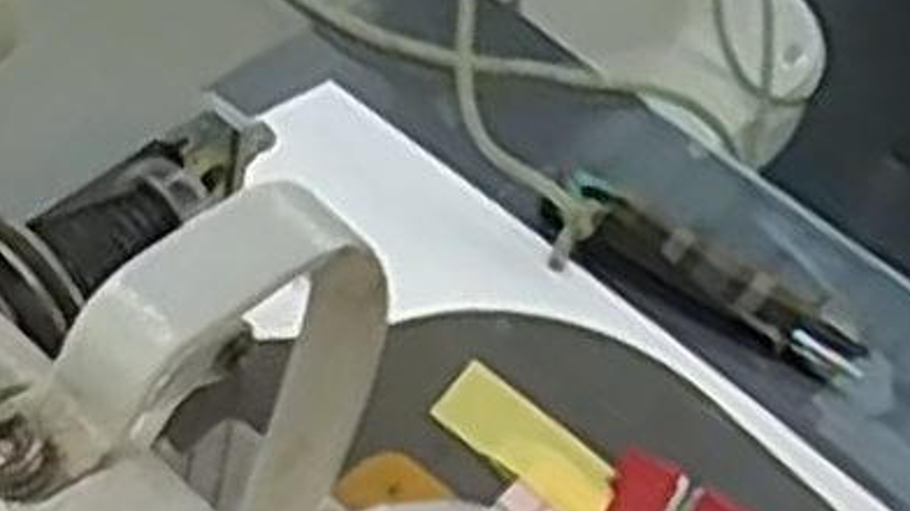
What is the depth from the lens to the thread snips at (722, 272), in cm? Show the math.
Edges: (547, 198), (862, 366)
Physical size across the line of sight ~ 10.8 cm
Apparent size = sqrt((862 - 547)**2 + (366 - 198)**2) = 357 px
Focal length ~ 1740 px
Distance from the camera = focal length * physical size / apparent size = 1740 * 10.8 / 357 = 52.6 cm
